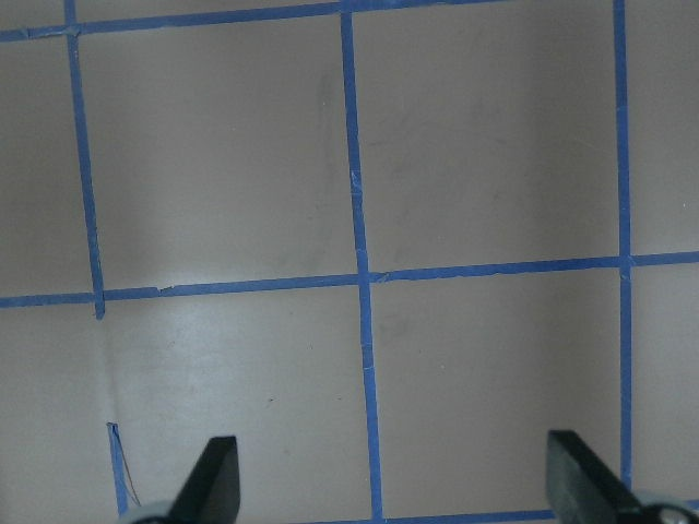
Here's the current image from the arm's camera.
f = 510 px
[request] What's the camera's distance to point [588, 141]? (Unit: cm)
[reply] 45.1 cm
[request] What's the distance from my viewpoint to point [169, 178]? (Unit: cm)
[reply] 46.0 cm
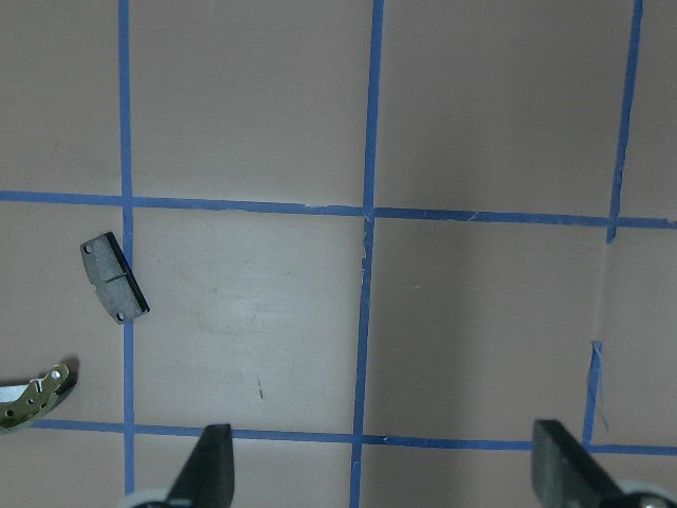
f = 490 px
[request] What's the camera's distance to point [413, 274]? (Unit: cm)
[reply] 49.5 cm
[request] What's the distance from my viewpoint to point [72, 457]? (Unit: cm)
[reply] 52.4 cm
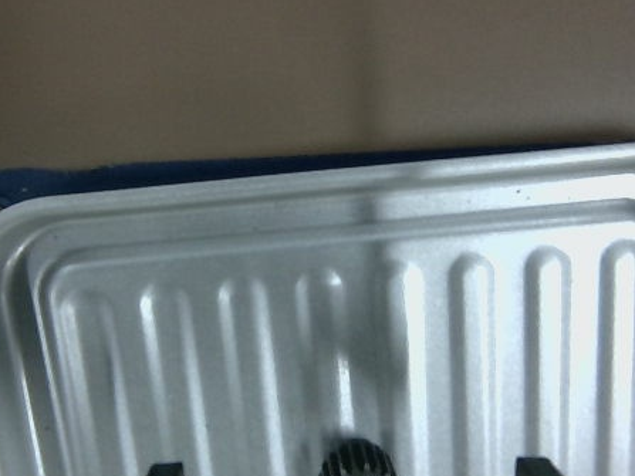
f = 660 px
[request] What's the camera's distance to point [402, 110]? (Unit: cm)
[reply] 16.6 cm
[request] What's the distance from my viewpoint to point [29, 372]? (Unit: cm)
[reply] 17.1 cm
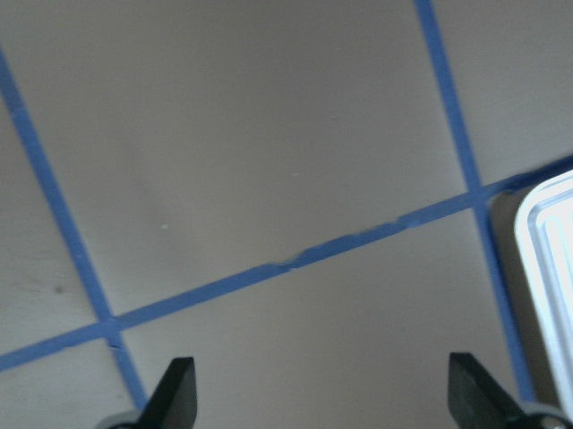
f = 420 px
[request] What's the camera's distance to point [556, 159]? (Unit: cm)
[reply] 26.3 cm
[request] What's the distance from my viewpoint to point [145, 110]? (Unit: cm)
[reply] 24.1 cm
